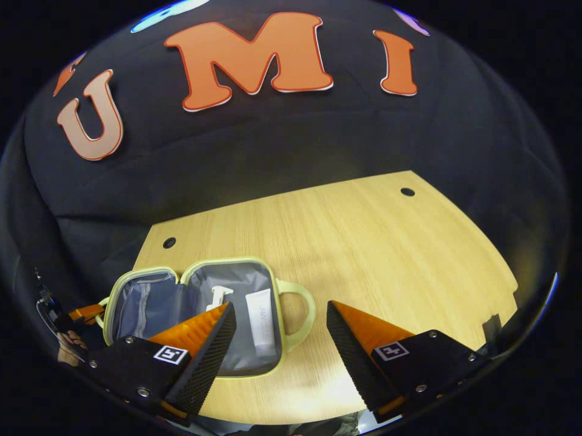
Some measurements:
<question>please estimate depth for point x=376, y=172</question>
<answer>Point x=376, y=172 sits about 675 millimeters away.</answer>
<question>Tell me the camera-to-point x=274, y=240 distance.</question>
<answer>I'd say 534 millimeters.</answer>
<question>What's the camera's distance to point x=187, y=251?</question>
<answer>Roughly 530 millimeters.</answer>
